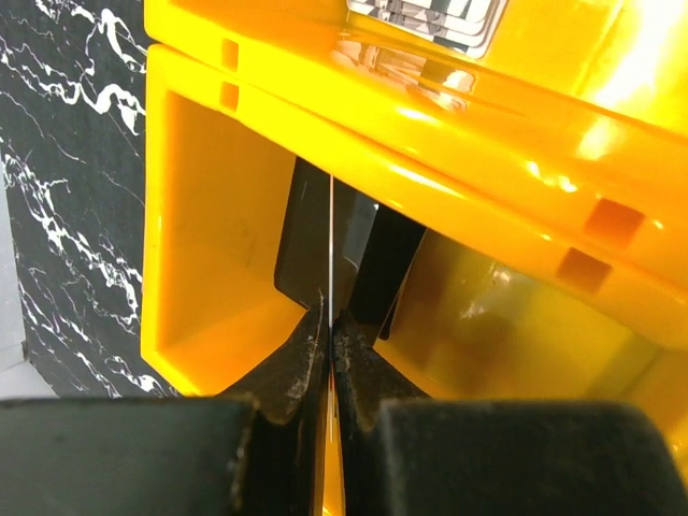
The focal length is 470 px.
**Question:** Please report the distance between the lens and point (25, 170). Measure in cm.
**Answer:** 39.4 cm

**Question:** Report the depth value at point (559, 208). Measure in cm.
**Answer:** 7.6 cm

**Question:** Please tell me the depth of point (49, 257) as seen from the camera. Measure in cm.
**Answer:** 42.2 cm

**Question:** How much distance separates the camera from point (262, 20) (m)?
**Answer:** 0.125 m

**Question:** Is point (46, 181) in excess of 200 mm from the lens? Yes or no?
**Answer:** Yes

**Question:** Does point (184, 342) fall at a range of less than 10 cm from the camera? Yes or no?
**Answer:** No

